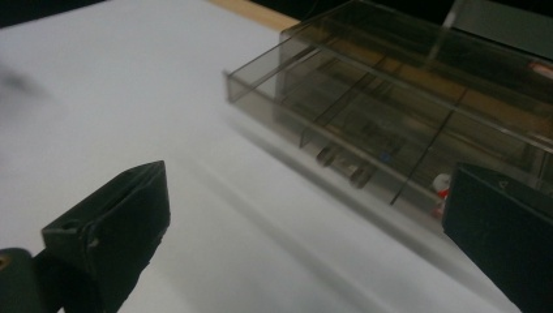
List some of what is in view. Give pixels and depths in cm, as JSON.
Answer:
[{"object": "box", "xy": [403, 111], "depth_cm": 21.8}]

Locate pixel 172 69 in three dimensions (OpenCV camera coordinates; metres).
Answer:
(-0.139, -0.118, 0.381)

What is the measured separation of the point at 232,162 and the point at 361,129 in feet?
0.42

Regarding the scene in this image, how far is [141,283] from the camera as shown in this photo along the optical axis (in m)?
0.21

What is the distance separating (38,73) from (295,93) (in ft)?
1.10

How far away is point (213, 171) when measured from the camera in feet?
0.90

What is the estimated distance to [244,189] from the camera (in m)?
0.26

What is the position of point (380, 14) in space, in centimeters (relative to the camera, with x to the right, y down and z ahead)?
(11.4, -15.4, 30.5)

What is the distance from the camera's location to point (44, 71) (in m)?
0.36

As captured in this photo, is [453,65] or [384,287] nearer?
[384,287]

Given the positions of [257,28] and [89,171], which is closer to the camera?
[89,171]

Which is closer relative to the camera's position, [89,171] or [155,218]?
[155,218]

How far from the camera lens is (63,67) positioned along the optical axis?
371 millimetres

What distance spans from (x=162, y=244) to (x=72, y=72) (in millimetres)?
288

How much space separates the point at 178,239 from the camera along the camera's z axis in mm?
229

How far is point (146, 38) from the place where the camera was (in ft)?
1.41

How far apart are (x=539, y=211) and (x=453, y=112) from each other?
0.15m

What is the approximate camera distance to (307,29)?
266 mm
